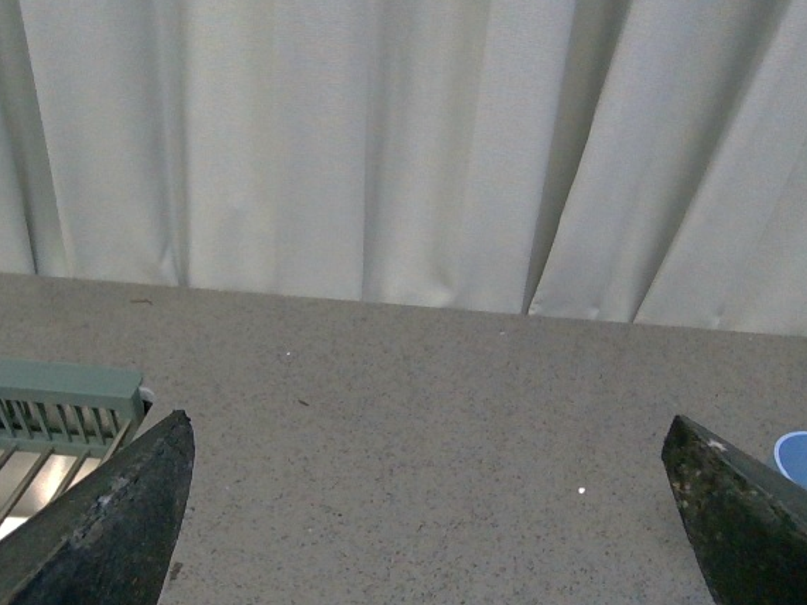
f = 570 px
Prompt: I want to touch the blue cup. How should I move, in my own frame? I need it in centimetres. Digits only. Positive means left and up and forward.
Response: (-26.0, -17.9, +18.7)

